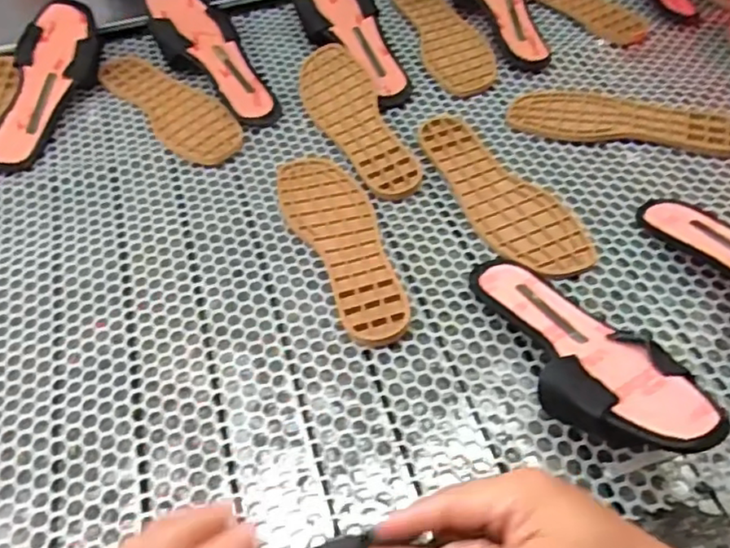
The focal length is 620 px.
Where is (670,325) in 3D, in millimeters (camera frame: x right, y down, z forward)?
(268, 45, 540)

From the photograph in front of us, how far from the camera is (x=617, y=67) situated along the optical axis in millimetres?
787

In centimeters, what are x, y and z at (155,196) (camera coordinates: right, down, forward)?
(-23.0, -8.5, 67.5)

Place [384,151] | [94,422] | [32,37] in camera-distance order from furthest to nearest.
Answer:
[32,37] > [384,151] > [94,422]

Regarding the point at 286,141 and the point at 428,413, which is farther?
the point at 286,141

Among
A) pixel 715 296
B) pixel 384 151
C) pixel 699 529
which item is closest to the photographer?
pixel 699 529

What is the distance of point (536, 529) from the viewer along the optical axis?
27.7 centimetres

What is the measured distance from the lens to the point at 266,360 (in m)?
0.534

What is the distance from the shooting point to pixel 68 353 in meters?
0.551

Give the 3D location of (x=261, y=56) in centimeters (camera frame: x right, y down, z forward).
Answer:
(-14.0, -29.2, 83.0)

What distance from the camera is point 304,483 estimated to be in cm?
46.7

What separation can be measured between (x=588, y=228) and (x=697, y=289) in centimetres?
11.4

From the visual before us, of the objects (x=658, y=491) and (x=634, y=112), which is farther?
(x=634, y=112)

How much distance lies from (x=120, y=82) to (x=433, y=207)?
1.467ft

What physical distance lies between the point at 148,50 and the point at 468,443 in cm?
68.7

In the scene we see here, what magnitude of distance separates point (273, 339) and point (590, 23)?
621mm

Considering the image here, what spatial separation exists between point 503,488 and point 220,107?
60.3cm

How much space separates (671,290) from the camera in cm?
56.7

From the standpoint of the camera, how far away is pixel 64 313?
579 millimetres

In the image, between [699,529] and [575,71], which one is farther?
[575,71]

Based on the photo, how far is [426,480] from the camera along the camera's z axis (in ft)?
1.517

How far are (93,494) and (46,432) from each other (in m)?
0.072

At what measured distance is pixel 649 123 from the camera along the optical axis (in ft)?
2.309
